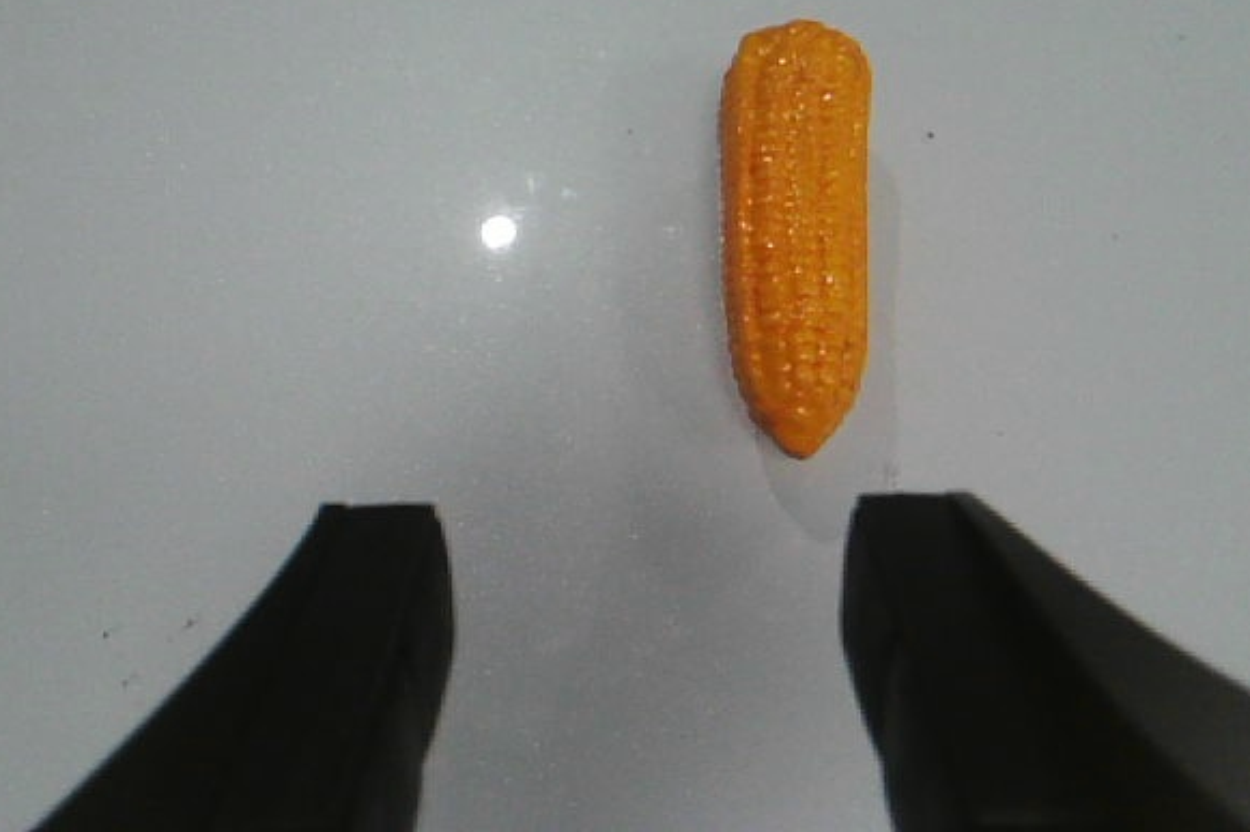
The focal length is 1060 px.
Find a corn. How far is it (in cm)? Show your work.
Position in the image: (797, 84)
Endpoints: (723, 238), (865, 240)
Size in pixels = sqrt((865 - 723)^2 + (240 - 238)^2) = 142 px
Physical size ≈ 3.9 cm
Distance = focal length * physical size / size in pixels = 1060 * 3.9 / 142 = 29.1 cm
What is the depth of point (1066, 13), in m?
0.37
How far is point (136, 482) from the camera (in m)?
0.31
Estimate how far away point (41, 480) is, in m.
0.31
